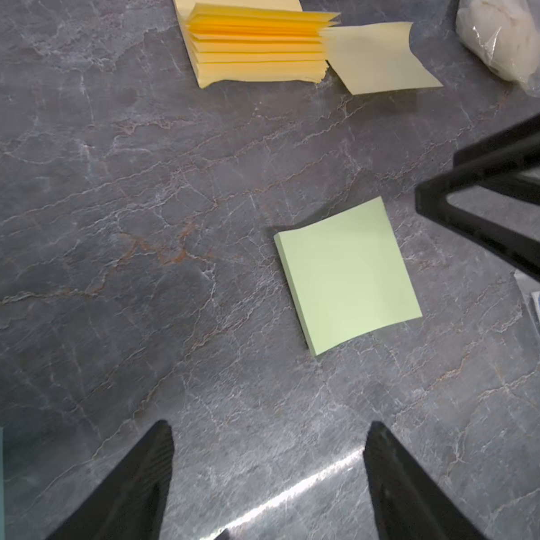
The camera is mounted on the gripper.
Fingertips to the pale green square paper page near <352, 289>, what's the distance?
About 13 centimeters
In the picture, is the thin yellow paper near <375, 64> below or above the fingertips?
Above
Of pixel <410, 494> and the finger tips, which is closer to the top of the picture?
The finger tips
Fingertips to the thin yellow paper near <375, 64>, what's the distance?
About 29 centimeters
